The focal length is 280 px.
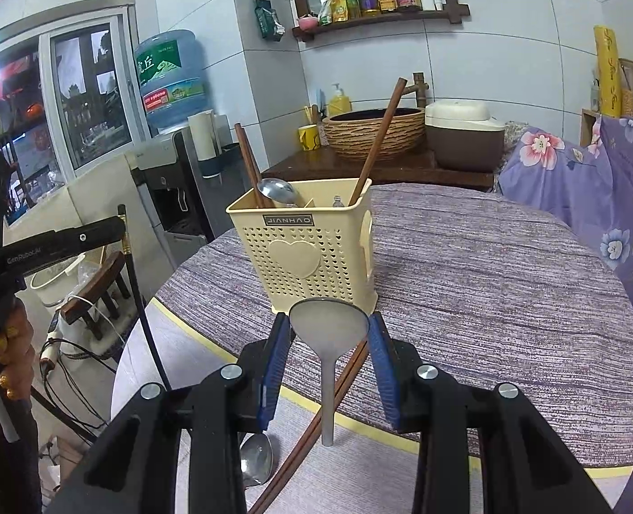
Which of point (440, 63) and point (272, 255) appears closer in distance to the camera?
point (272, 255)

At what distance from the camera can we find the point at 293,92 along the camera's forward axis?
1.07 meters

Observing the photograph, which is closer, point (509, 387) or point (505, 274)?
point (509, 387)

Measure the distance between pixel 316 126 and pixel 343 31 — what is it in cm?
47.7

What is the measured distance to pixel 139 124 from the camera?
3.105 ft

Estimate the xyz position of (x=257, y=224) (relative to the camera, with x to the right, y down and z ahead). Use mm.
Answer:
(-59, -32, 270)

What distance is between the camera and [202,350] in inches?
12.72

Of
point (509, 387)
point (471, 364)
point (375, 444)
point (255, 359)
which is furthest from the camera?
point (471, 364)

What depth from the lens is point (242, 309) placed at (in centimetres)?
37.6

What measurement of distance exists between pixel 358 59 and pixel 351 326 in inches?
48.49

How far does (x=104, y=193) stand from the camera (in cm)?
84.7

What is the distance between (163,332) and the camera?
36.2cm

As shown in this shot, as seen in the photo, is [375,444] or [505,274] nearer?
[375,444]

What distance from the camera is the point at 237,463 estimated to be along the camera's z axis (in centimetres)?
5.0

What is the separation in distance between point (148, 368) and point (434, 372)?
370 millimetres

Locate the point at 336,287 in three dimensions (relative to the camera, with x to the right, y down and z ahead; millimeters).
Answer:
(21, 31, 287)

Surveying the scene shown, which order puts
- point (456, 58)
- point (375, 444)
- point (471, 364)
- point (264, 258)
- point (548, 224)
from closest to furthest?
point (375, 444) < point (471, 364) < point (264, 258) < point (548, 224) < point (456, 58)

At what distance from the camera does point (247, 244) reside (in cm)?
29.5

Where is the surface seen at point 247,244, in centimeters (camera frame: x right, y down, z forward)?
(-7.5, -1.3, 29.5)

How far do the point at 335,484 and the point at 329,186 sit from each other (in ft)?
0.95

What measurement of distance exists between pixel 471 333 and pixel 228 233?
506 millimetres

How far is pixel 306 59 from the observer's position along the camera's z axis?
1.06m

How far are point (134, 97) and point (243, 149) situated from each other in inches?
43.20
